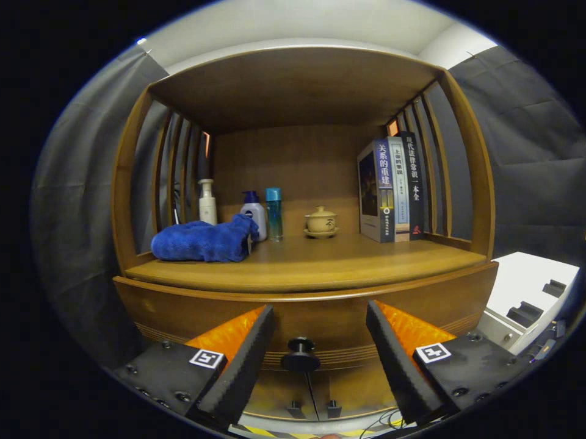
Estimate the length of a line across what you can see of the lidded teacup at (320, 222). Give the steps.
Actual size ~ 7.4 cm
Edges: (305, 222), (336, 222)
Apparent size = 336 - 305 = 31 px
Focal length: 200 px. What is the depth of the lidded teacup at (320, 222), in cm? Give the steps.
Distance from the camera = focal length * actual size / apparent size = 200 * 7.4 / 31 = 47.7 cm
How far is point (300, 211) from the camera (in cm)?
55.6
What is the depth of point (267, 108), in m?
0.40
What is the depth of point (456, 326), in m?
0.20
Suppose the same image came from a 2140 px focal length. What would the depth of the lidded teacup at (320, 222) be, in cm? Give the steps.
Distance from the camera = focal length * actual size / apparent size = 2140 * 7.4 / 31 = 510.8 cm
